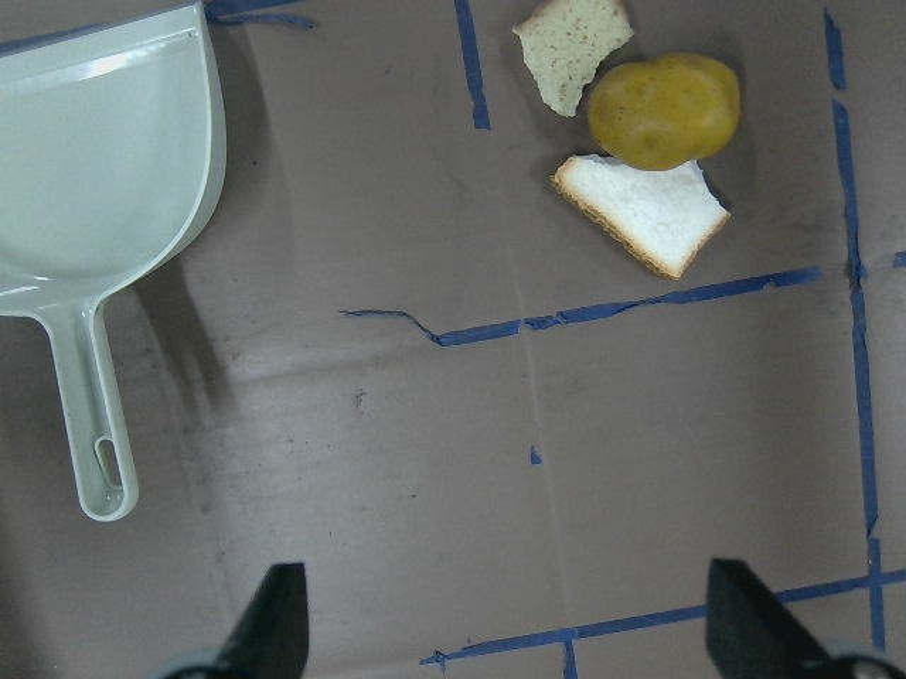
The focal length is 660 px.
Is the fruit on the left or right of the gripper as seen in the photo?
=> right
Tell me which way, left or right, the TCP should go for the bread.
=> right
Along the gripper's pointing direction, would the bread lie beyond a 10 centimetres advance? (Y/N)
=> Y
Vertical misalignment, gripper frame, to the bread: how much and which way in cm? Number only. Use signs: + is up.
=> +11.0
